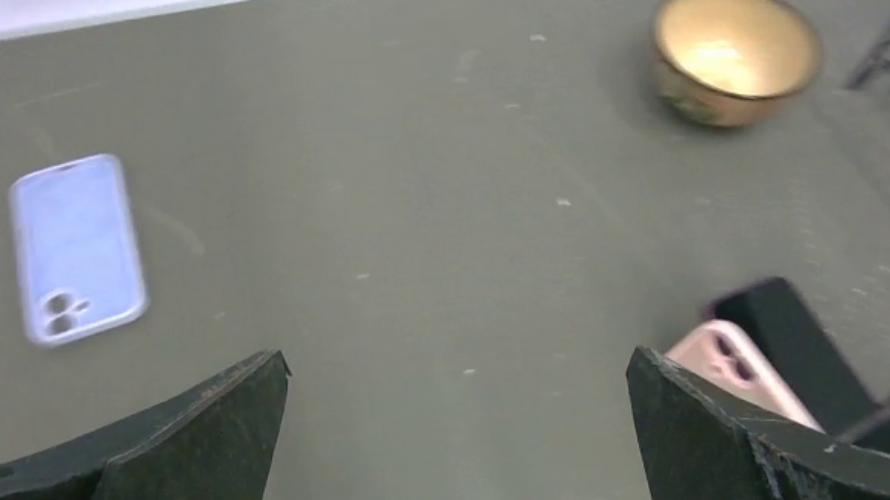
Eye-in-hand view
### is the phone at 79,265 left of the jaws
yep

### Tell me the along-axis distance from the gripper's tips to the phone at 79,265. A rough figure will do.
0.21 m in the pointing direction.

